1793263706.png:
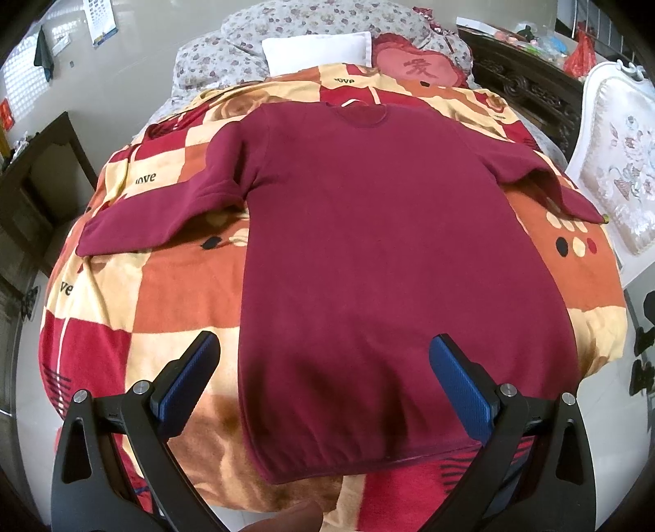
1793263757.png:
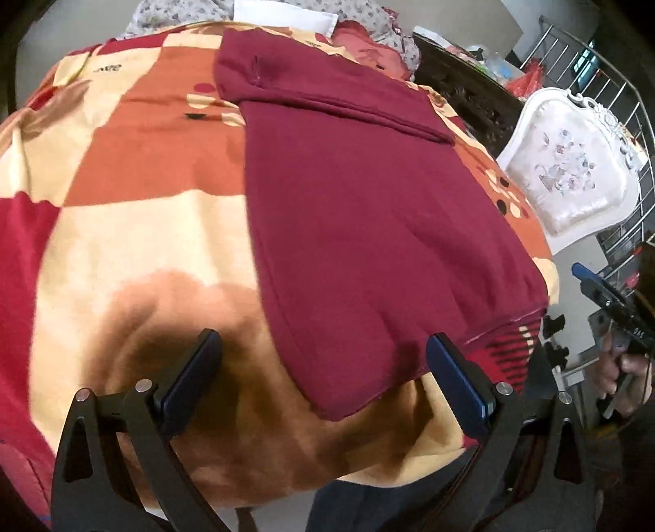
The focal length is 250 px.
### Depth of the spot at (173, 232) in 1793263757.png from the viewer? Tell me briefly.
Somewhere near 12.1 centimeters.

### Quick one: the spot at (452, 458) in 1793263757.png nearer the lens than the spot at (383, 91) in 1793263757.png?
Yes

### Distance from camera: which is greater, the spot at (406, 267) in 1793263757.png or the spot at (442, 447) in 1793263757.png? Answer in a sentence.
My answer is the spot at (406, 267) in 1793263757.png.

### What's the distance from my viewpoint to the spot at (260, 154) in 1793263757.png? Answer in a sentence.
I'd estimate 16.7 centimeters.

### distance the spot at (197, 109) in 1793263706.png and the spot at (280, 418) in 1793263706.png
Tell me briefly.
~62.4 centimeters

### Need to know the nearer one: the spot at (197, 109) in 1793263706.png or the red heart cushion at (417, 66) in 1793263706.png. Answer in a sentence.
That would be the spot at (197, 109) in 1793263706.png.

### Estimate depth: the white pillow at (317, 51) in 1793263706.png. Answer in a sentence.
The depth is 66.2 centimeters.

